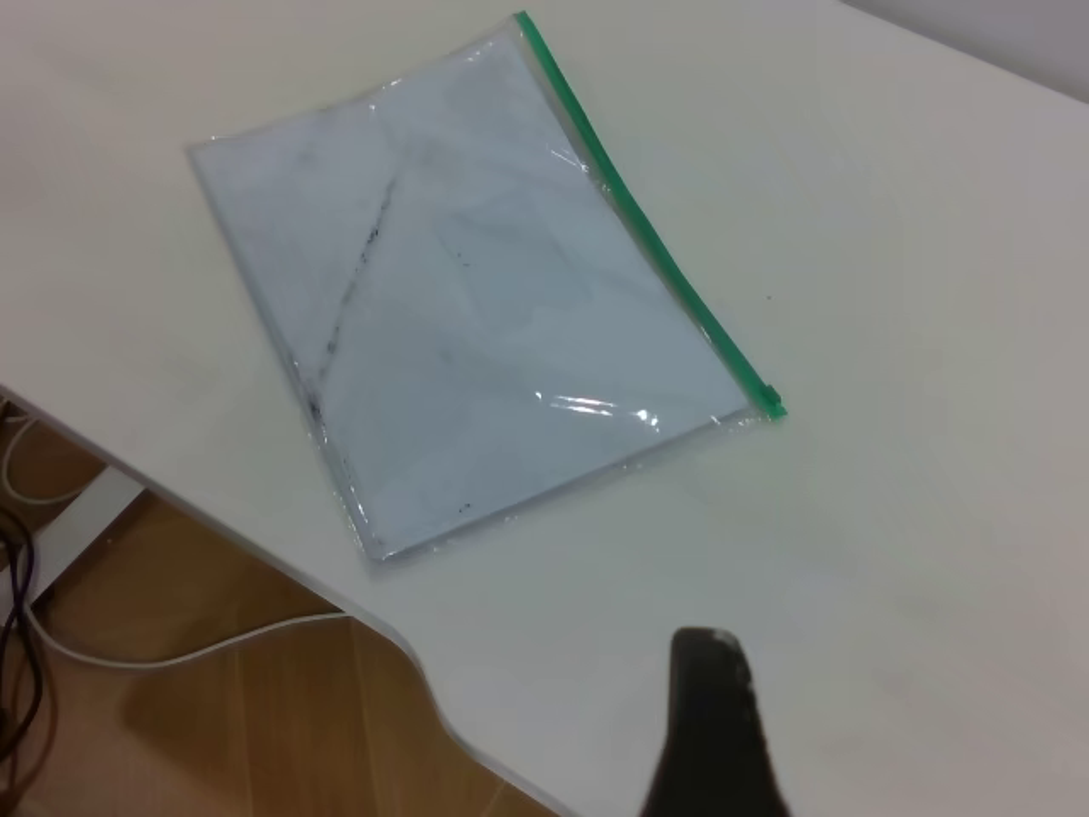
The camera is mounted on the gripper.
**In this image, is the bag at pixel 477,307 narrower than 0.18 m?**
nope

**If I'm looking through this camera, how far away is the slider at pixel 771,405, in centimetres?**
56 cm

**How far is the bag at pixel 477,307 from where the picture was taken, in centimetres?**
59 cm

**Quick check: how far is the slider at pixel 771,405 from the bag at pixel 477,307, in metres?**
0.17 m

